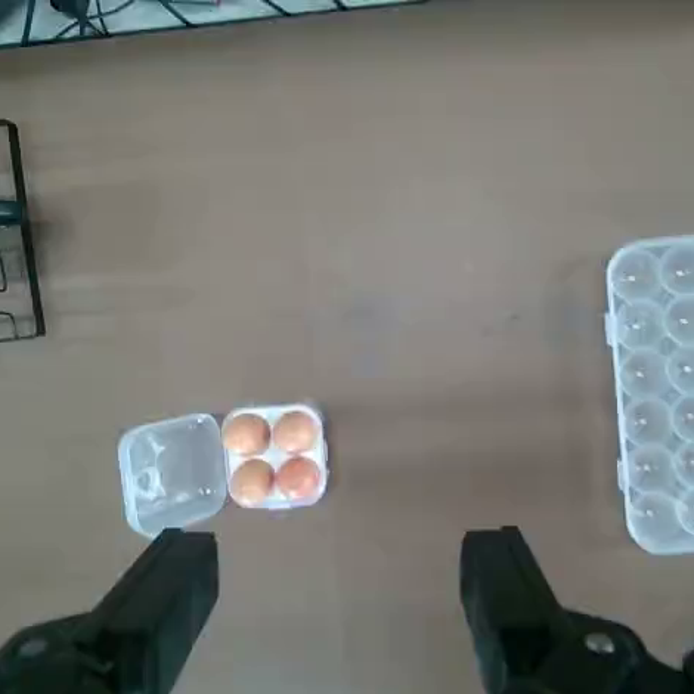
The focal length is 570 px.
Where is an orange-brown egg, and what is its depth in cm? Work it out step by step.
Pixel: (251, 480)
Endpoints: (235, 499), (269, 465)
Apparent size = √((269 - 235)² + (499 - 465)²) = 48 px
Real size ≈ 4.6 cm
Depth = focal length × real size / apparent size = 570 × 4.6 / 48 = 54.6 cm
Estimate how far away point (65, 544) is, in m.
0.63
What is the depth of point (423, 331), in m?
0.59
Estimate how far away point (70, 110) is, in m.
0.59
